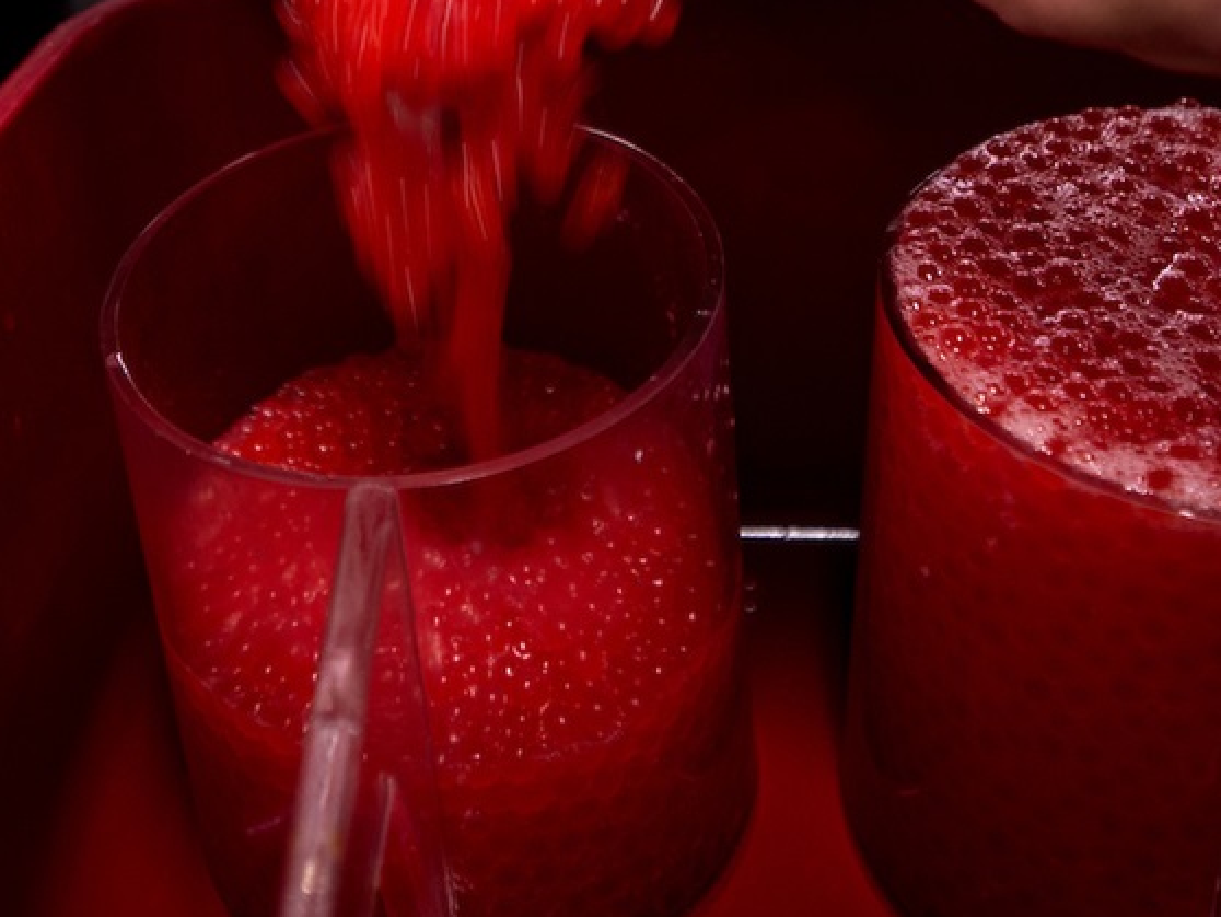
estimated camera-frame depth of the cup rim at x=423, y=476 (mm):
525
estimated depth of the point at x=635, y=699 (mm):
555
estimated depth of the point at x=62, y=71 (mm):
600
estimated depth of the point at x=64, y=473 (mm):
611
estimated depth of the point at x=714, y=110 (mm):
629
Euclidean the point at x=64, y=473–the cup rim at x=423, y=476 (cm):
11
